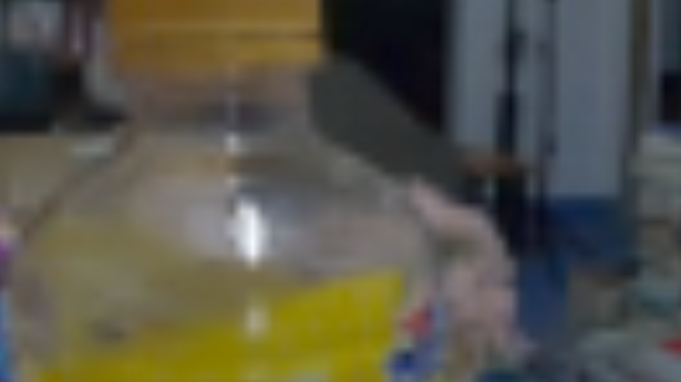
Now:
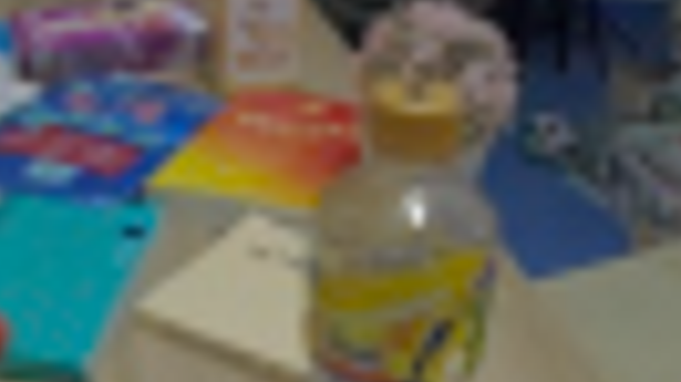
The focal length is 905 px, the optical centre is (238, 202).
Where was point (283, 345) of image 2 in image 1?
out of view
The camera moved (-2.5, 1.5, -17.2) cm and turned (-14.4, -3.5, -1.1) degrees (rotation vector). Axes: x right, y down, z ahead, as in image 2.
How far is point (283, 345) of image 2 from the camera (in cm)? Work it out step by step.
Same point in image 1: out of view, so can't triangulate
Depth by eye ≈ 51.4 cm
